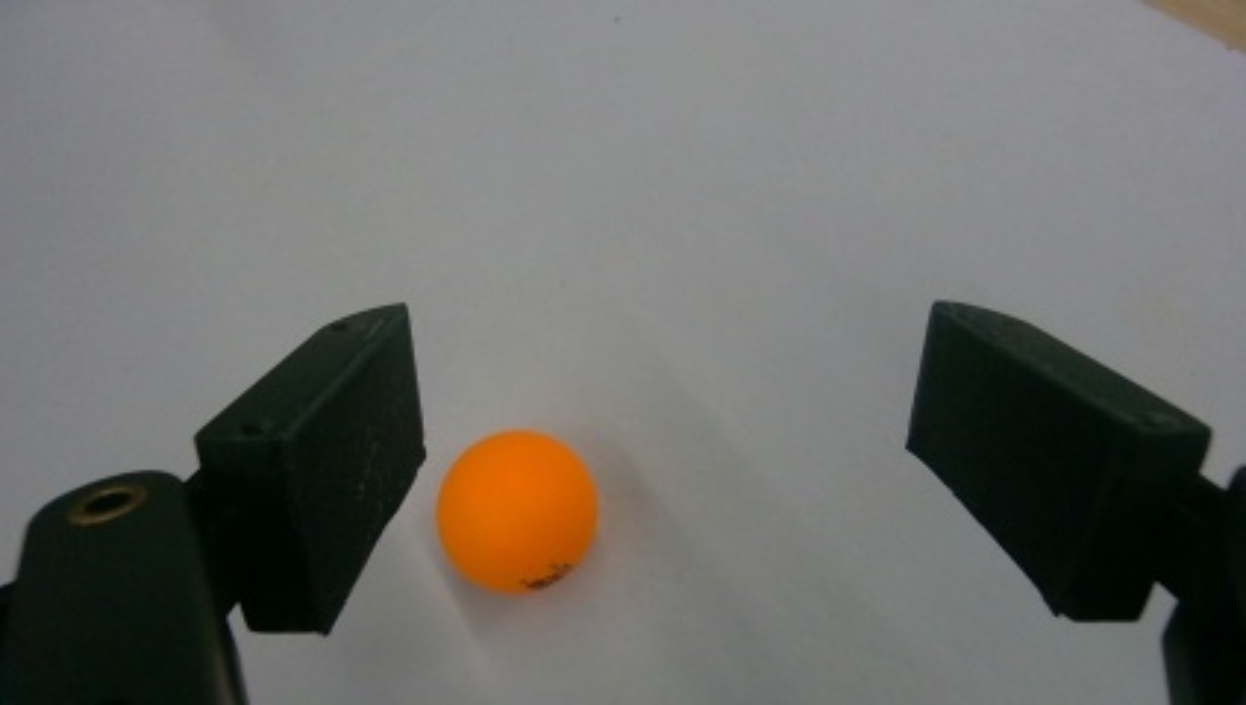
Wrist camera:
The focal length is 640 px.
1. Give the pixel coordinates of the orange ball.
[518, 512]
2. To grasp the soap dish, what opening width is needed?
I can't spot any soap dish.
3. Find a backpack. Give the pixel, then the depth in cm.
I can't spot any backpack.
